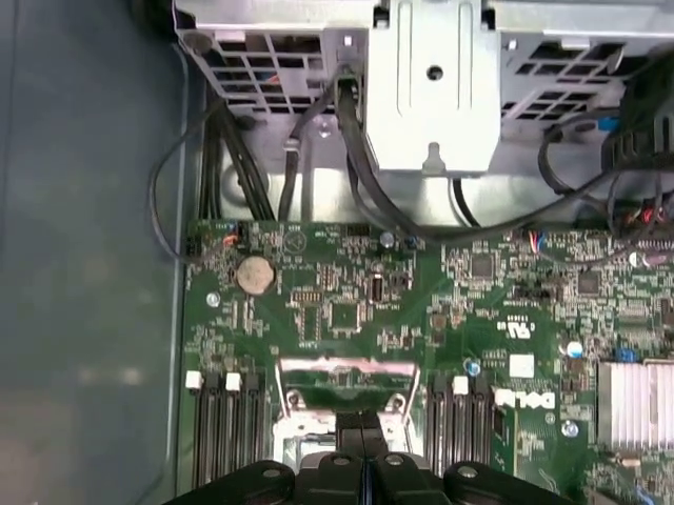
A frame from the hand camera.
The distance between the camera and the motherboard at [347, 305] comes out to 22.8cm.
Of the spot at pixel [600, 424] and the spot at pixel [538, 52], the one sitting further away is the spot at pixel [600, 424].
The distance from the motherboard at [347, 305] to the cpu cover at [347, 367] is 3.4cm.
